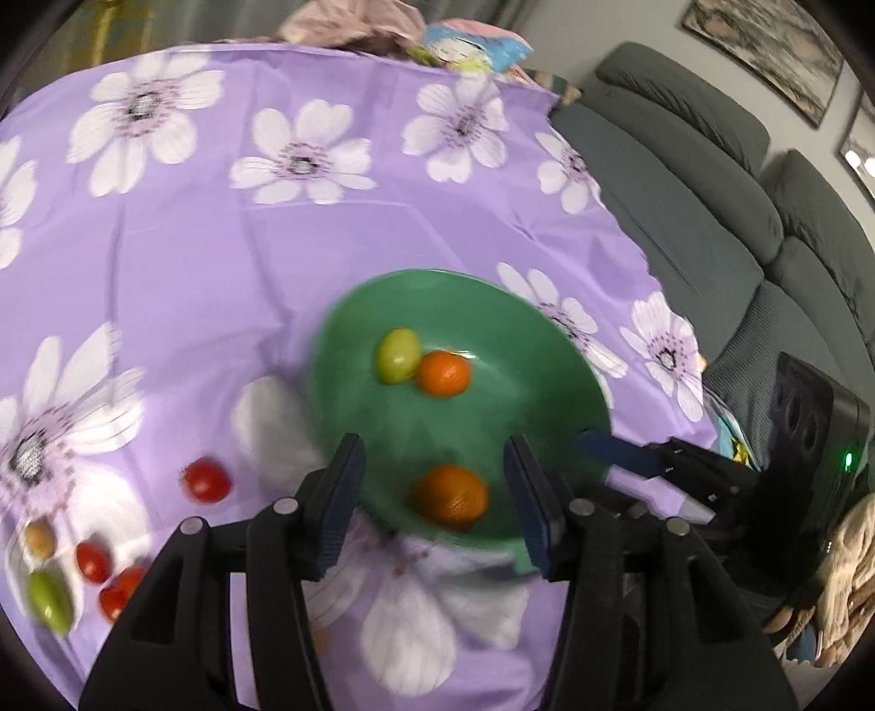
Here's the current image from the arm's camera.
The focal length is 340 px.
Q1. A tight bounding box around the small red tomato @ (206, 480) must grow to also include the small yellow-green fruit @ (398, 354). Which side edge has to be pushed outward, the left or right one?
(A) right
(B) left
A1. A

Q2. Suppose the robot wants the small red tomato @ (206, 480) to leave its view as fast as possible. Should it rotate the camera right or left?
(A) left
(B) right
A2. B

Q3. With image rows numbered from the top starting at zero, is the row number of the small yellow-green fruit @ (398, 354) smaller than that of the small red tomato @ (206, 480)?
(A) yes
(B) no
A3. A

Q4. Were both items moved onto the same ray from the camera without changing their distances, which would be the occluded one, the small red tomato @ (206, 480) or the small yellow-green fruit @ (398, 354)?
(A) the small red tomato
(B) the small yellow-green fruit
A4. B

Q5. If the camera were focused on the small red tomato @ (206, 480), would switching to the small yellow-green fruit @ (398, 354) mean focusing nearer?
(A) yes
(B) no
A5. B

